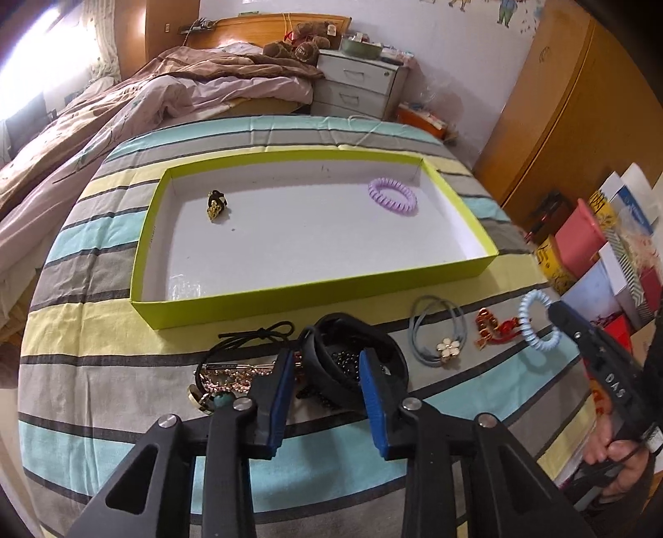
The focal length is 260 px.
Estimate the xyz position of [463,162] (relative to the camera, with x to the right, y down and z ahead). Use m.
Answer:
(0.894, -0.848, 1.361)

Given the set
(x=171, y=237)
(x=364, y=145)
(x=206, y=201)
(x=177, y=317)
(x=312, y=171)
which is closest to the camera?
(x=177, y=317)

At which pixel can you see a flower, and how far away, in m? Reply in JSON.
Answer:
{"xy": [448, 349], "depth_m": 0.154}

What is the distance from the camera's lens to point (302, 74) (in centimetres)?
86.7

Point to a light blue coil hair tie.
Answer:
[538,320]

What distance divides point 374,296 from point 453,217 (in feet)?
0.44

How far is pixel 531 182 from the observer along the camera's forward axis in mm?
644

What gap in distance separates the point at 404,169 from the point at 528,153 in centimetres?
79.0

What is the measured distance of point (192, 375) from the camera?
13.1 cm

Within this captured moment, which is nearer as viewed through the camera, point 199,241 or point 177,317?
point 177,317

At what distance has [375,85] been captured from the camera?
35.12 inches

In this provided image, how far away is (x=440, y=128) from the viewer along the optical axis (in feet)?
3.66

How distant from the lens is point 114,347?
12.5 cm

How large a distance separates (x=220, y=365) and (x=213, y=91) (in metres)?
0.95

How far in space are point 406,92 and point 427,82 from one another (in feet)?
0.50

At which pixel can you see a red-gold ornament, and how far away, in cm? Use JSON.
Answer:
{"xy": [495, 327], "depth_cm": 18.1}

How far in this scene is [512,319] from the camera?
0.19 metres

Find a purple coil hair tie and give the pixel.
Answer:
(392,194)

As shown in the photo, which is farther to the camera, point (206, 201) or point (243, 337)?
point (206, 201)

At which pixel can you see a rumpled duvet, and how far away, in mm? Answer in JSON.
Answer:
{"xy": [145, 111], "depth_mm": 408}

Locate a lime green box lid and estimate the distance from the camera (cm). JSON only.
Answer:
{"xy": [290, 296], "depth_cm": 14.5}

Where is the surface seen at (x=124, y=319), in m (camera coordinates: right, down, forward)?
(-0.144, 0.021, 0.136)

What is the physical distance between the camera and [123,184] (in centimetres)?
20.9
